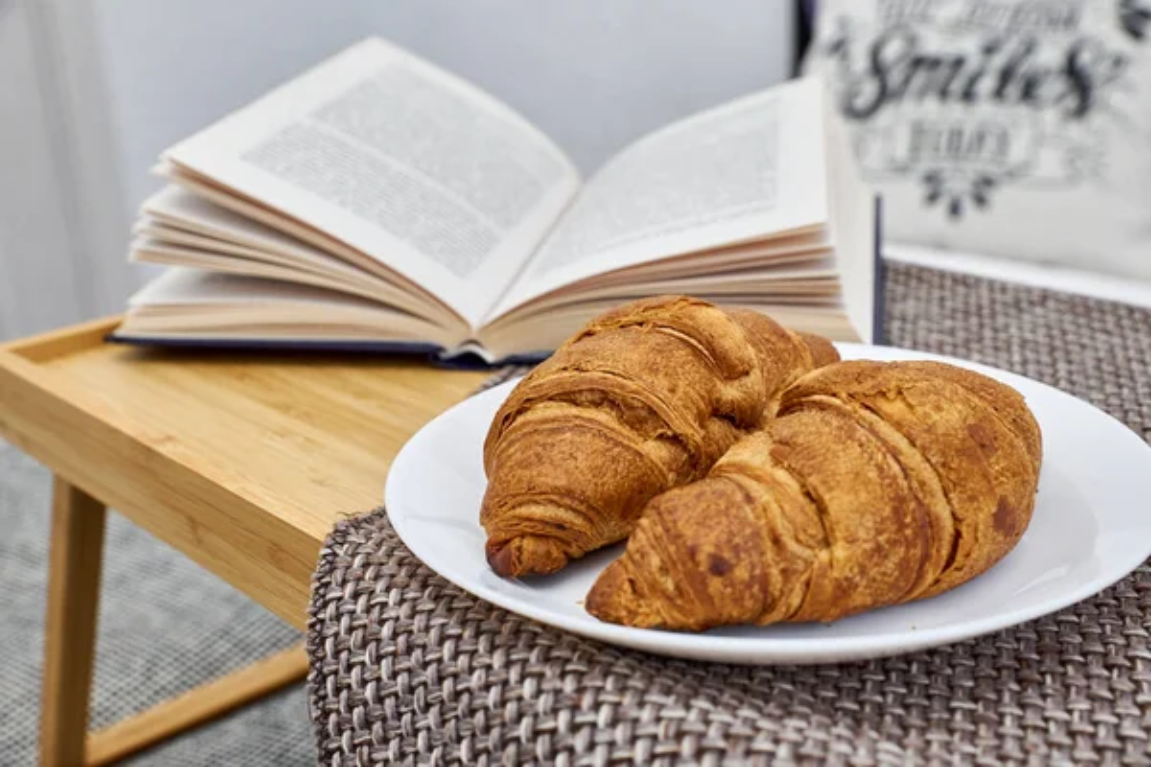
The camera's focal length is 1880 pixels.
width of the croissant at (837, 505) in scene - 6 centimeters
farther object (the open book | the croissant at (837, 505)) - the open book
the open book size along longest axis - 27 centimeters
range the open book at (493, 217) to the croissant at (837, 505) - 30 centimeters
